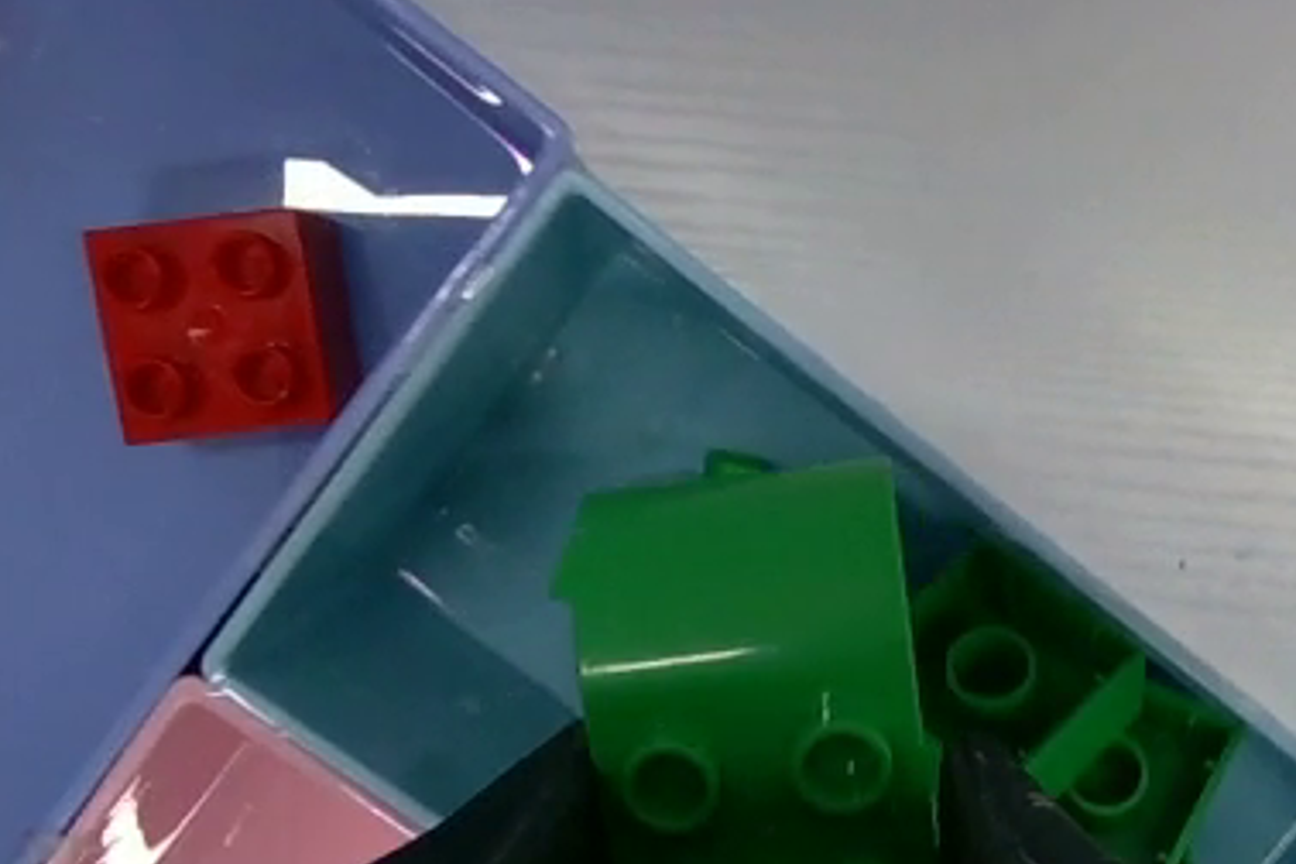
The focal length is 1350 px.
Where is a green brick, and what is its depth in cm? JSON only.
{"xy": [762, 756], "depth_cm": 13.2}
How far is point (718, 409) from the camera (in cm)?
22.0
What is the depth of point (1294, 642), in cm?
23.8
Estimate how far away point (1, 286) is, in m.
0.21
